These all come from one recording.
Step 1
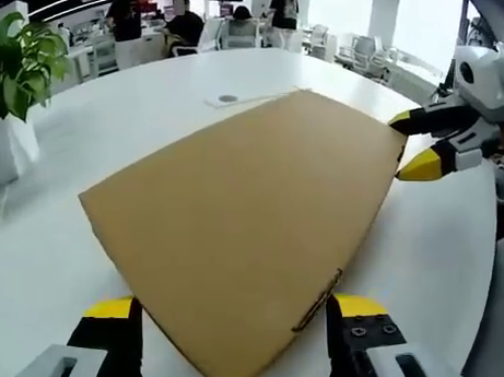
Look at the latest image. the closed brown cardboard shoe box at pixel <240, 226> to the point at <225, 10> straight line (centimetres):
416.8
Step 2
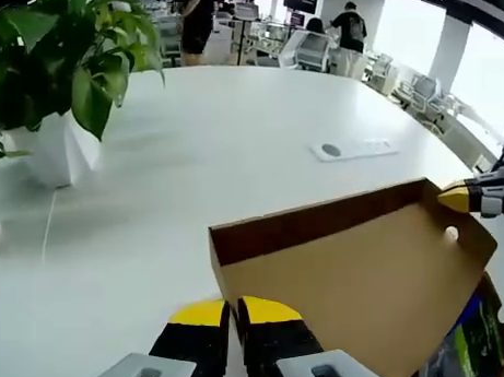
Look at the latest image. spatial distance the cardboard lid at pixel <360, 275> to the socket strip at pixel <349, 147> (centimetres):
34.7
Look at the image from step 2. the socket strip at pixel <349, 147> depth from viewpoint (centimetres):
46.4
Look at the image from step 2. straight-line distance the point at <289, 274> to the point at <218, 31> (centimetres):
302.3
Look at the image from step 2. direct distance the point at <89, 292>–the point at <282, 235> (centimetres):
20.6
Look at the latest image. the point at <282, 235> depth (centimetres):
18.4
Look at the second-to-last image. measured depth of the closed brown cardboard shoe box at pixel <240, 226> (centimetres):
11.8
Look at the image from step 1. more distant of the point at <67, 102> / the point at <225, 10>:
point at <225, 10>
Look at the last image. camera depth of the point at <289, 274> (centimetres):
17.9
